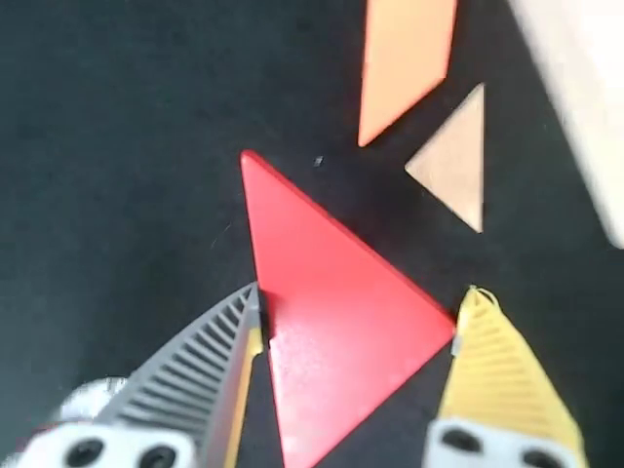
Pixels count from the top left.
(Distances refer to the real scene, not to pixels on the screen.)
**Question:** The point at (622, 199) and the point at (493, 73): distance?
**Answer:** 0.061 meters

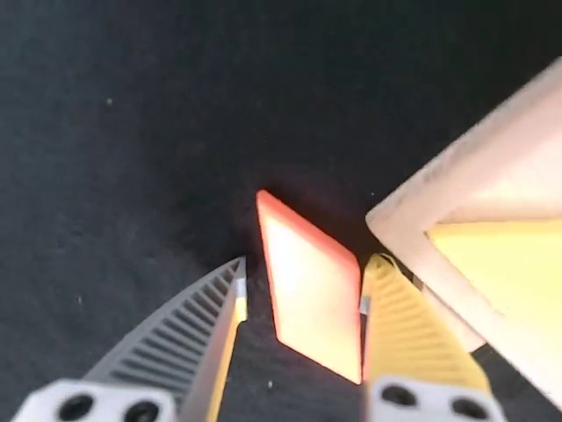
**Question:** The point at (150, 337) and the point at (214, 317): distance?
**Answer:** 0.015 meters

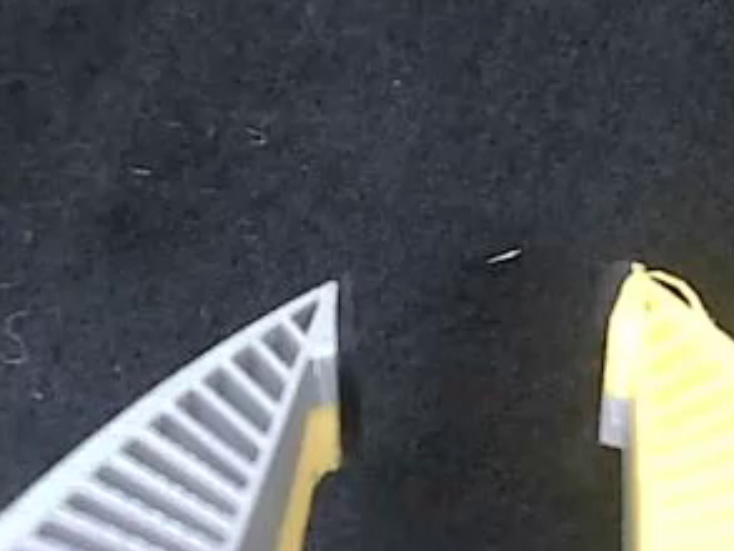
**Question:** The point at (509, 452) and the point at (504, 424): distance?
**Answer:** 0.003 meters

